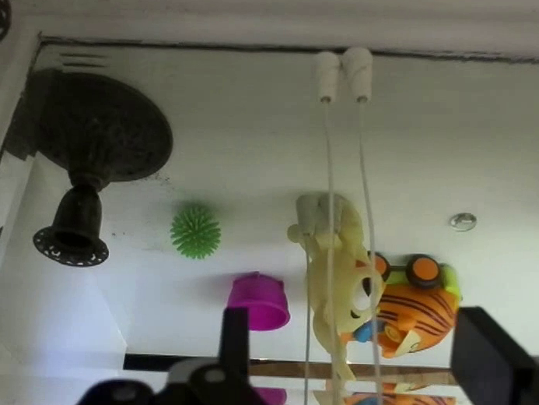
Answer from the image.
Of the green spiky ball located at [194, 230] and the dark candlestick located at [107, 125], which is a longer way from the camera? The green spiky ball.
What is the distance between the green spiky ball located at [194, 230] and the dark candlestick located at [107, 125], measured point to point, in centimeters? Approximately 10.6 centimeters.
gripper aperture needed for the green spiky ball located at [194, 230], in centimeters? Approximately 3.8 centimeters.
